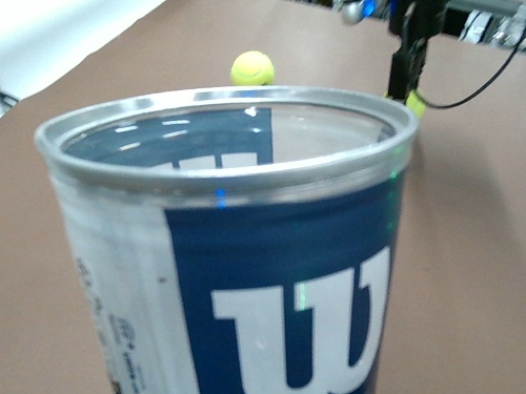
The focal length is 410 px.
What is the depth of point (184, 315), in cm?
6.6
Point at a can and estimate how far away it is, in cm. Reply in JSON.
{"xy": [230, 212], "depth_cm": 5.9}
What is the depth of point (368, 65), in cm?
83.2
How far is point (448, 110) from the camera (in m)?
0.74
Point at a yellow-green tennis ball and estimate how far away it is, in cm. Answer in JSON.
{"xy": [251, 67], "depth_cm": 60.3}
